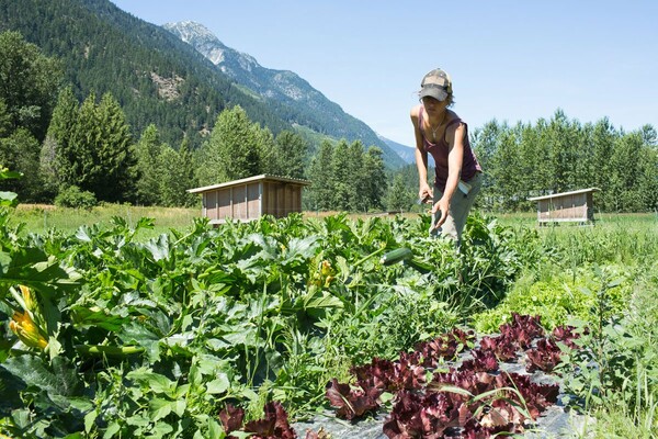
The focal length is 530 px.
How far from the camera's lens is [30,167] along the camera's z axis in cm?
4688

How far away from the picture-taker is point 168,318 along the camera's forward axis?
2.20 meters

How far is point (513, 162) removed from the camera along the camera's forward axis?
60375 mm

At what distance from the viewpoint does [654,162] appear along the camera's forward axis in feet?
198

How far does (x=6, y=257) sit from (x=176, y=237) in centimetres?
243

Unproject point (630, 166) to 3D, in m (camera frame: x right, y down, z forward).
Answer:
(33.63, -5.94, 59.03)

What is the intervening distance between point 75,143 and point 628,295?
5681cm

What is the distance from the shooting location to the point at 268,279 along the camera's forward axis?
2.83m

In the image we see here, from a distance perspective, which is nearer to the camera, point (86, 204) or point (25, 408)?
point (25, 408)

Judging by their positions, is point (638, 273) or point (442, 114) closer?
point (638, 273)

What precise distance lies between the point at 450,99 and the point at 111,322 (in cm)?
346

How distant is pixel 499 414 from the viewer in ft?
6.79

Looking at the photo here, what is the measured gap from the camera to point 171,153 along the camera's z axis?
240 ft

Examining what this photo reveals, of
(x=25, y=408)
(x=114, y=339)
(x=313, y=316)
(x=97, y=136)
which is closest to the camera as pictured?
(x=25, y=408)

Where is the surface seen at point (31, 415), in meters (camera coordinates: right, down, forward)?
(-0.96, 0.63, 1.71)

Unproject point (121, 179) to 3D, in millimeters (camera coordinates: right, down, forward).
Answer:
(-21953, -4228, 55812)

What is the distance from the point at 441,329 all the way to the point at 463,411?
1.55 metres

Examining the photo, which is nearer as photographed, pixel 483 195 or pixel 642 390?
pixel 642 390

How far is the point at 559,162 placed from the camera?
192 feet

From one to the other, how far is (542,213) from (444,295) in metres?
24.3

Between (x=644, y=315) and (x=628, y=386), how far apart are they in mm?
1001

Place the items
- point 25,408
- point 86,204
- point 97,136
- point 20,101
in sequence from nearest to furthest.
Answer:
1. point 25,408
2. point 86,204
3. point 97,136
4. point 20,101

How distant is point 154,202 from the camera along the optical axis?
65062mm
